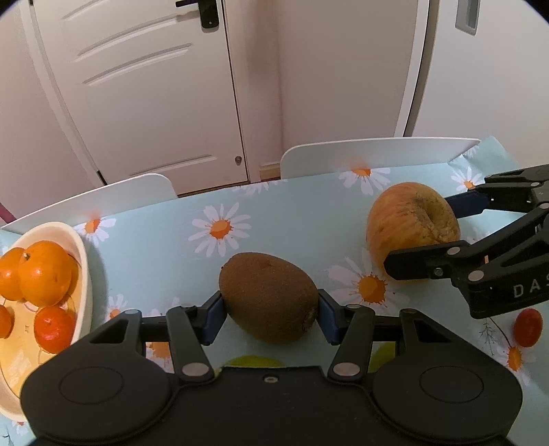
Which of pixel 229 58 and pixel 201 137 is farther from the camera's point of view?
pixel 201 137

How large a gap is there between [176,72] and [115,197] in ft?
2.883

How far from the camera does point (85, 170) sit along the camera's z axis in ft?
3.326

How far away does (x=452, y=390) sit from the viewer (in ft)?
0.143

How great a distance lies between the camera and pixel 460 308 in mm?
159

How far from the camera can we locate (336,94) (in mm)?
466

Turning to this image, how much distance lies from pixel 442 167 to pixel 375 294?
201 mm

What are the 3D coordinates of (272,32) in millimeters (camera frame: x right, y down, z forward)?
(3, -786, 744)

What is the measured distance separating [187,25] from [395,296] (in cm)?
103.7

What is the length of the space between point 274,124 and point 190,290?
42.77 inches

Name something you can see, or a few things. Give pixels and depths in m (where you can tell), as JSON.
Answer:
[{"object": "small red-orange fruit", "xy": [527, 326]}, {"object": "daisy tablecloth", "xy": [292, 220], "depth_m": 0.217}, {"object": "kiwi", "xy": [269, 297], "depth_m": 0.129}]

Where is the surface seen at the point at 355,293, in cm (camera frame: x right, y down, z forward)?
(6.1, 3.9, 17.6)

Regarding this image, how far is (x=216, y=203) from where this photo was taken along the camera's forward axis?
23.2cm

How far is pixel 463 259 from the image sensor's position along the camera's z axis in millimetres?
90

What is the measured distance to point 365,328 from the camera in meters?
0.083

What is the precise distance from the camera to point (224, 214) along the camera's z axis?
0.224m

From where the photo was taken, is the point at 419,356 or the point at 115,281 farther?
the point at 115,281
